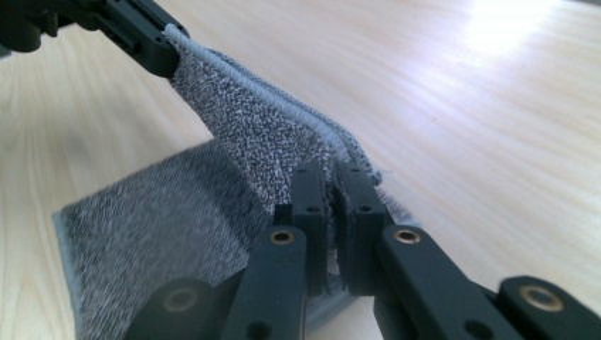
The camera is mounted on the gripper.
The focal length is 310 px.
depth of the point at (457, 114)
0.229m, roughly.
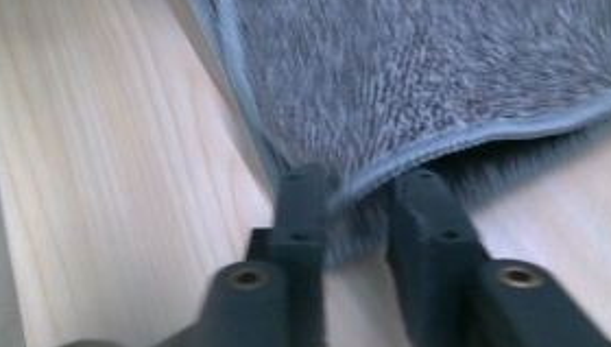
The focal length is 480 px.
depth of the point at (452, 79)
0.124m, roughly.
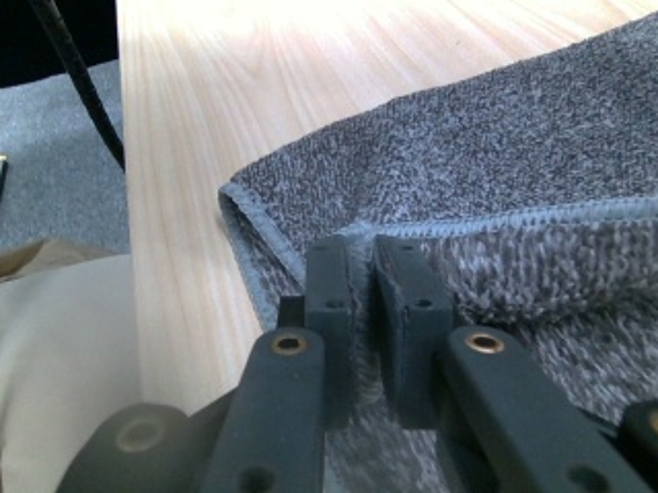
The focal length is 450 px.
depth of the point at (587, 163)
0.160m, roughly.
